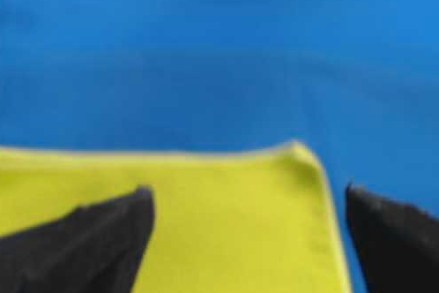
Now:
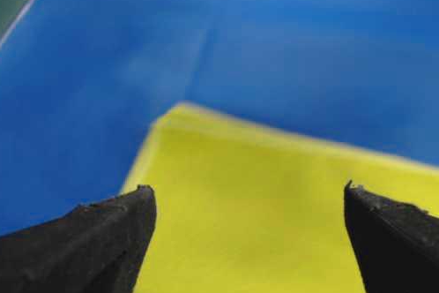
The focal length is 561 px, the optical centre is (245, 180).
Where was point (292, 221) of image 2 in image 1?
hidden
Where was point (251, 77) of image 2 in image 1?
[46, 110]
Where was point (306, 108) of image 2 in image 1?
[99, 129]
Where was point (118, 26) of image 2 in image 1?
out of view
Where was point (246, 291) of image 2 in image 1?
out of view
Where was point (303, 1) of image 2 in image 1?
[89, 31]
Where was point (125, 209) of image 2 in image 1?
on the gripper
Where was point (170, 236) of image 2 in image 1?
out of view
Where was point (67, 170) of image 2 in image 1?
out of view
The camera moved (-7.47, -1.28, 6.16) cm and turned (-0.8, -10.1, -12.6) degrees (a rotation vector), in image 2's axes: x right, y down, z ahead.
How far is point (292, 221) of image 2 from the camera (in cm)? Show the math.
Same point in image 1: hidden, so can't triangulate
Depth by eye ≈ 37.6 cm
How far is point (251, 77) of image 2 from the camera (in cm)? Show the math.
Same point in image 1: (46, 110)
Lens distortion: small
Without the rotation = (46, 110) rotated by (0.8, 10.1, 12.6) degrees = (170, 76)
Shift in x = 170 - 251 = -81 px
Pixels from centre = 170 - 245 = -75 px
Depth = (focal length × move right - pixels from centre × move ahead) / shift = (561 × (-7.47) - (-75) × 6.16) / (-81) = (-4190.67 - (-462)) / (-81) = -3728.67 / (-81) = 46.0 cm
